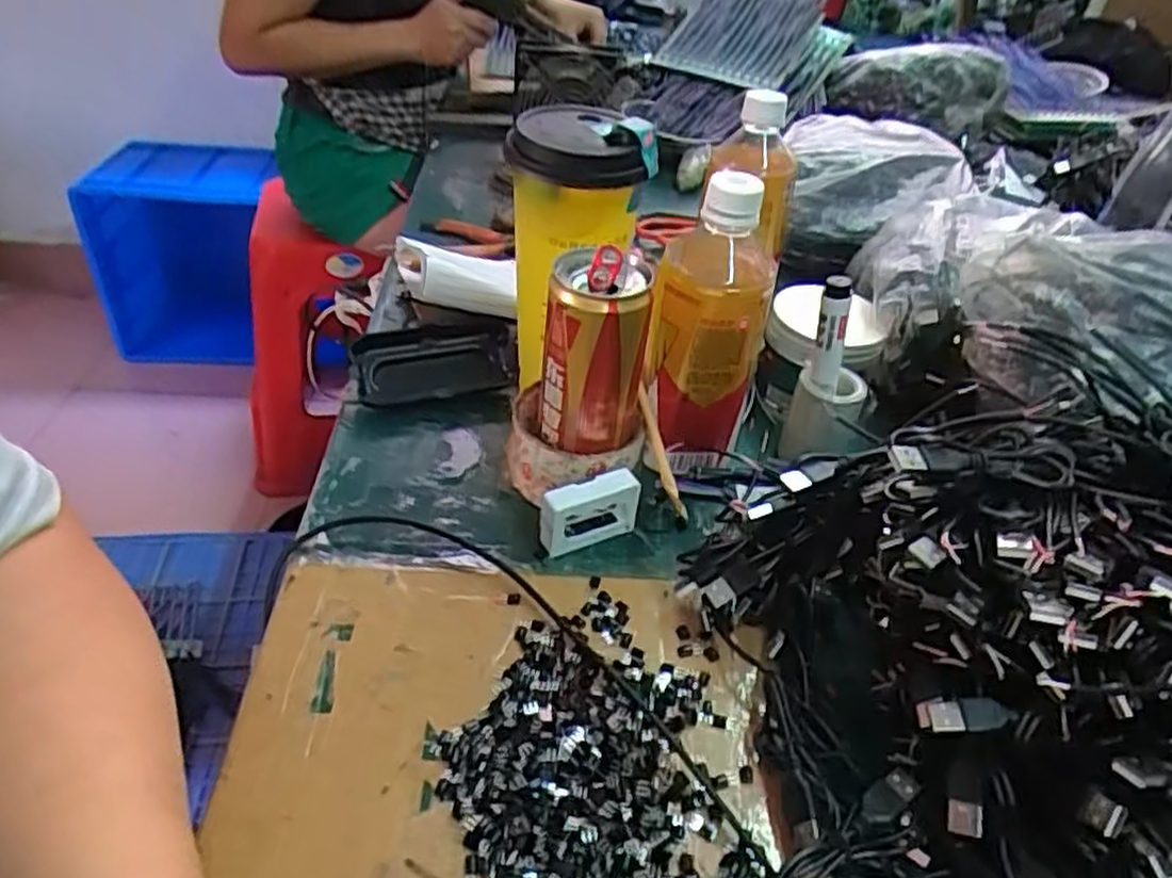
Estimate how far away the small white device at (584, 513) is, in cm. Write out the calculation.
Endpoints: (539, 529), (640, 495)
True size ≈ 6.1 cm
Apparent size = sqrt((640 - 539)^2 + (529 - 495)^2) = 107 px
Focal length ≈ 800 px
Distance from the camera = focal length * true size / apparent size = 800 * 6.1 / 107 = 45.6 cm
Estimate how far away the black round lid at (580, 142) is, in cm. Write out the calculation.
Endpoints: (505, 135), (658, 161)
True size ≈ 8.9 cm
Apparent size = sqrt((658 - 505)^2 + (161 - 135)^2) = 155 px
Distance from the camera = focal length * true size / apparent size = 800 * 8.9 / 155 = 45.9 cm
